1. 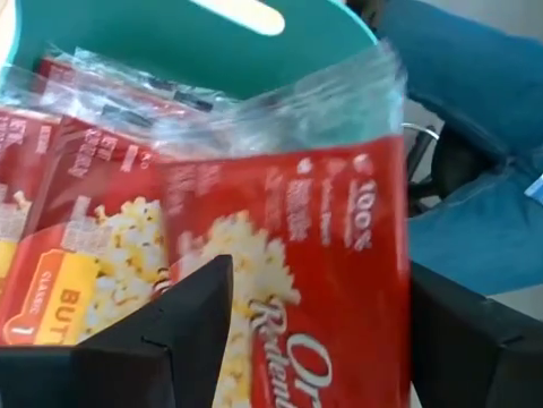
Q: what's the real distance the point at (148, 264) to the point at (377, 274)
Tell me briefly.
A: Roughly 4.0 inches.
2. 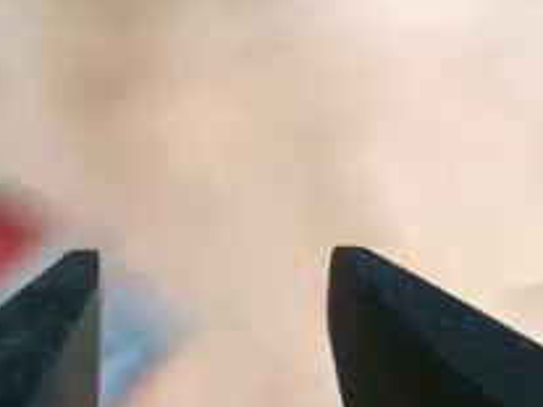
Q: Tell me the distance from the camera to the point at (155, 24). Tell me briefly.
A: Roughly 18.7 inches.
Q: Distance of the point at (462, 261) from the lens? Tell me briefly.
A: Depth: 16.3 inches.
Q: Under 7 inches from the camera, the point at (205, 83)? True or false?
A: False.
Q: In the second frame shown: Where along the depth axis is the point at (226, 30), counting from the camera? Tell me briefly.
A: Approximately 19.2 inches.
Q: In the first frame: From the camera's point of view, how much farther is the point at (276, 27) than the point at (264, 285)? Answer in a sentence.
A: The point at (276, 27) sits 4.0 inches further back.
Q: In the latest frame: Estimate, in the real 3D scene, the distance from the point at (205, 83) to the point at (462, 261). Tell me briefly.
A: Around 6.2 inches, point to point.
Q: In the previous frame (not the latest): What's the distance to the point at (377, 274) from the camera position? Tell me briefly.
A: Approximately 3.3 inches.
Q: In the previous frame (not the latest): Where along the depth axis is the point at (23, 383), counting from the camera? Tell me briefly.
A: 1.4 inches.
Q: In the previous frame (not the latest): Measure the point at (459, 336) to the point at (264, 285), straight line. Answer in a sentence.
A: It comes to 2.1 inches.
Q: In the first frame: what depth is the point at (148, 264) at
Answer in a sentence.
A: The camera is 6.0 inches from the point at (148, 264).
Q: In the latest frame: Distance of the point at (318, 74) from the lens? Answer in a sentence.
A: That's 19.0 inches.
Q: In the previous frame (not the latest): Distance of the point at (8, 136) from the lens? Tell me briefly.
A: 5.8 inches.
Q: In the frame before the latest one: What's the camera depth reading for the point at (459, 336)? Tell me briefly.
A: 2.6 inches from the camera.
